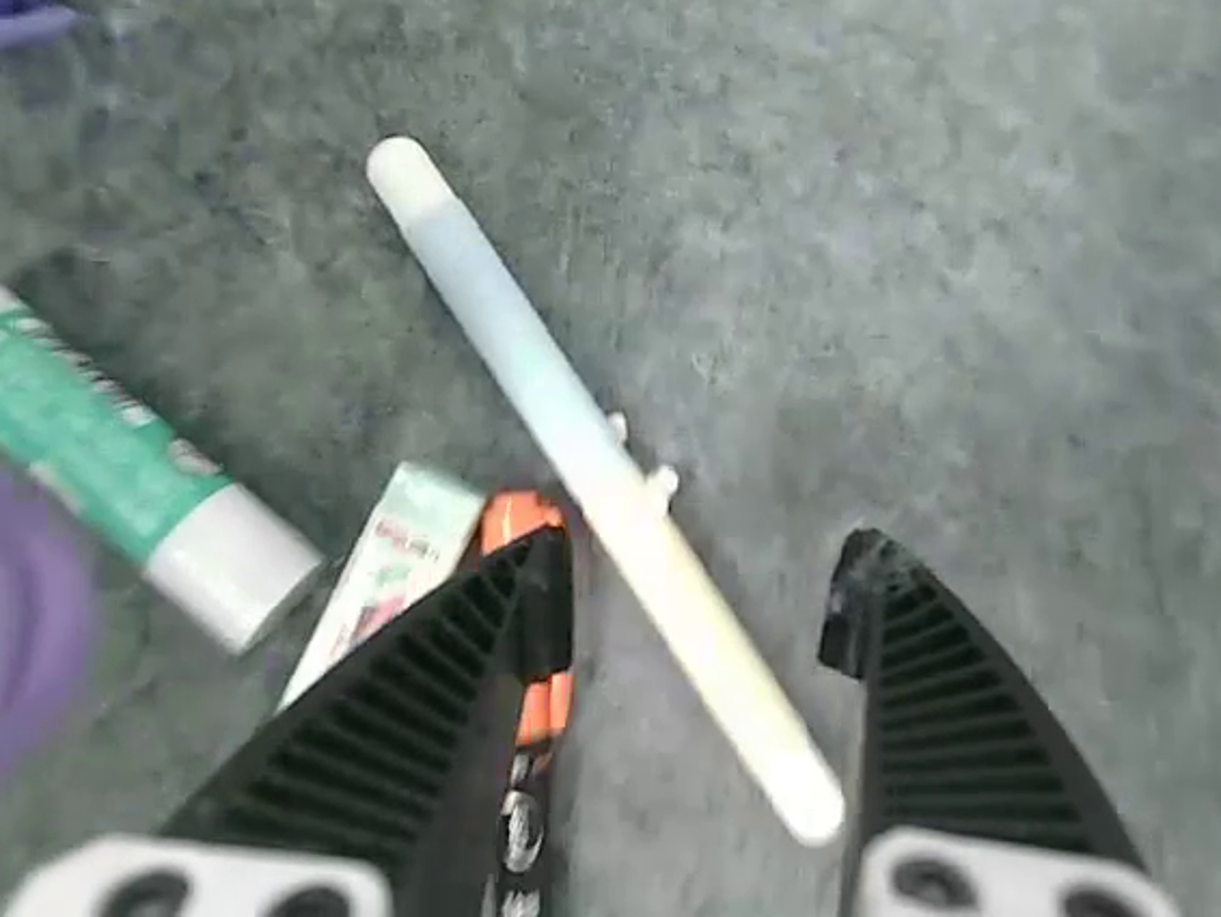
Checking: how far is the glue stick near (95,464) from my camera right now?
Depth: 16.3 cm.
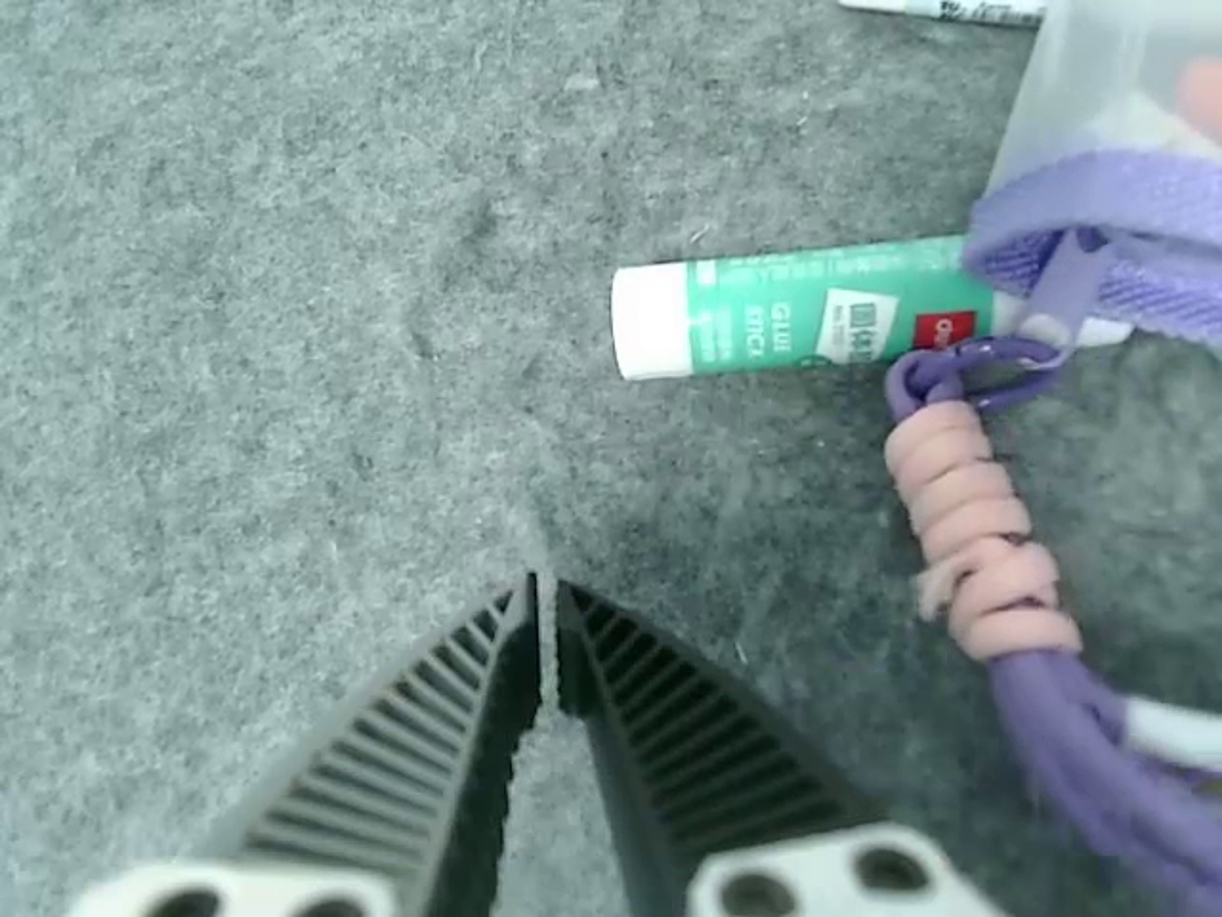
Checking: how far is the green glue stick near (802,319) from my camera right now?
Depth: 13.7 cm.
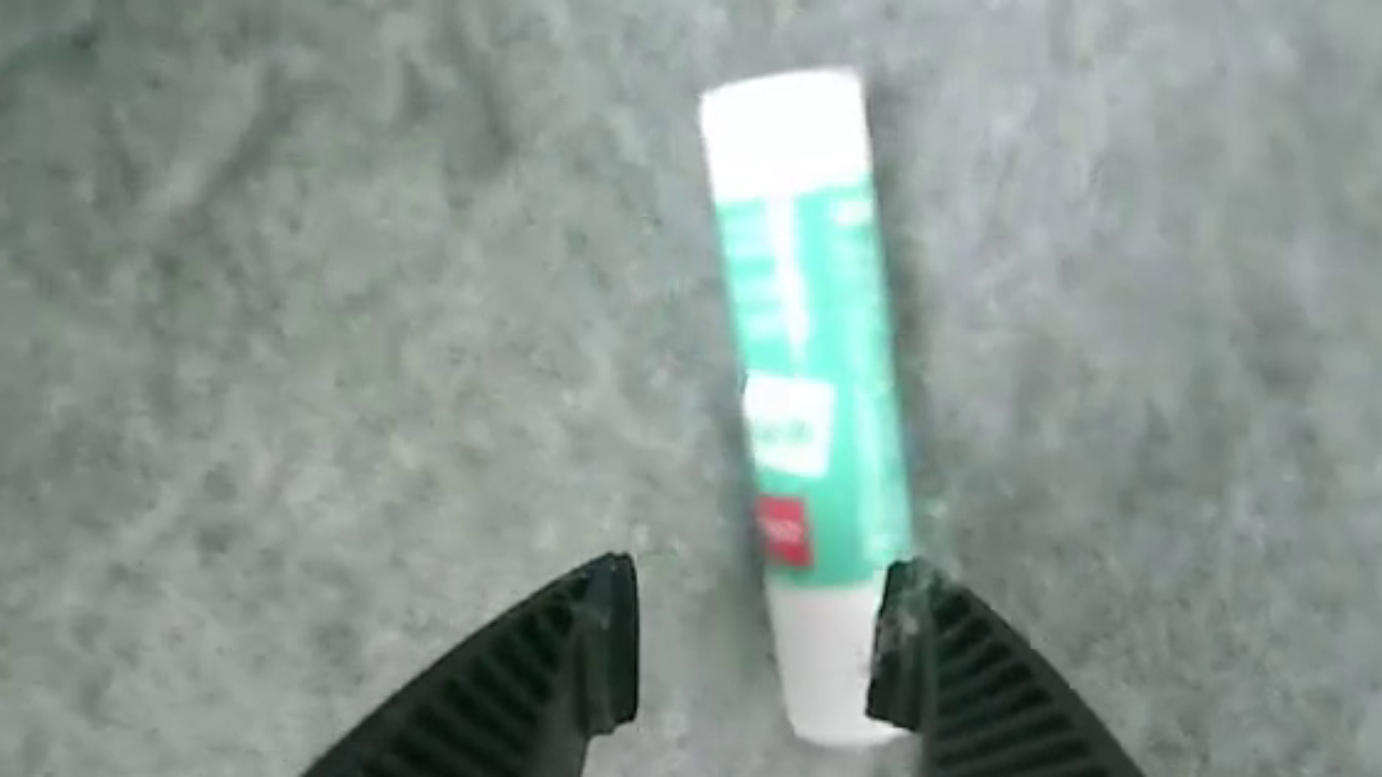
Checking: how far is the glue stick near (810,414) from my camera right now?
Depth: 13.7 cm.
